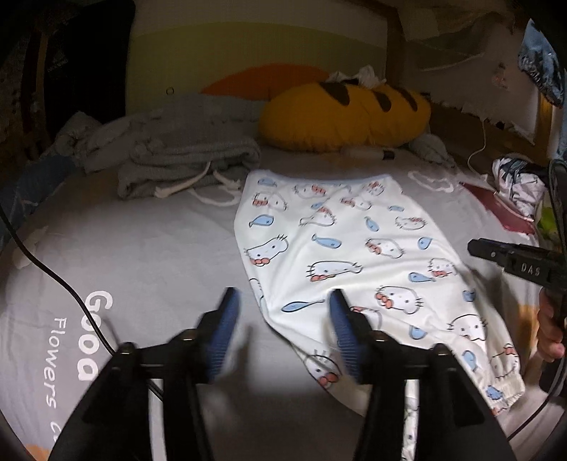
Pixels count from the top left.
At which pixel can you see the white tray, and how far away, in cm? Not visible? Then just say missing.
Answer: missing
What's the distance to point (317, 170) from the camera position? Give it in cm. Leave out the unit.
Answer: 45
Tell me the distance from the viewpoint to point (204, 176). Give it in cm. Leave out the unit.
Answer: 38
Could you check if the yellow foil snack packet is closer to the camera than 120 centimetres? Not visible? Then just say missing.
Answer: missing
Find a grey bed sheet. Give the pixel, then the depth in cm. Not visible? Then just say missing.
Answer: (140, 247), 22 centimetres
